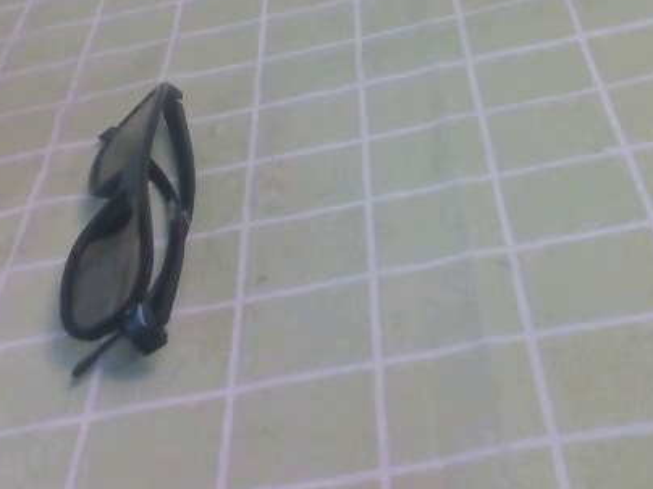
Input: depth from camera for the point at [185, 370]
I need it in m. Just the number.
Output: 0.334
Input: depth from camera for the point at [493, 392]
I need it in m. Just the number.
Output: 0.297
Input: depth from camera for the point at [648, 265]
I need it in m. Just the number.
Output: 0.320
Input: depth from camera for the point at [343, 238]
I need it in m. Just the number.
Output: 0.363
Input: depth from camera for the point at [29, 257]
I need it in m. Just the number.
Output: 0.399
